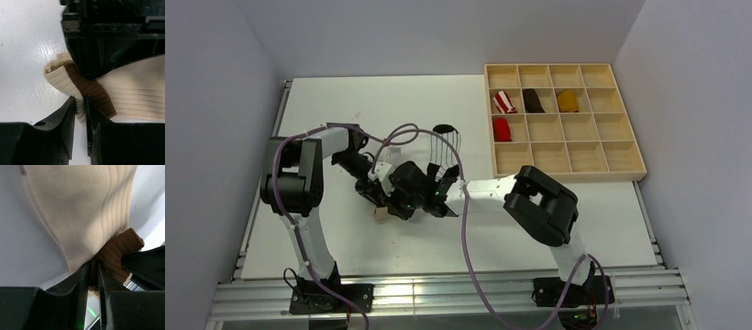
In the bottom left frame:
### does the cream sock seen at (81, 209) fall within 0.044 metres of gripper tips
No

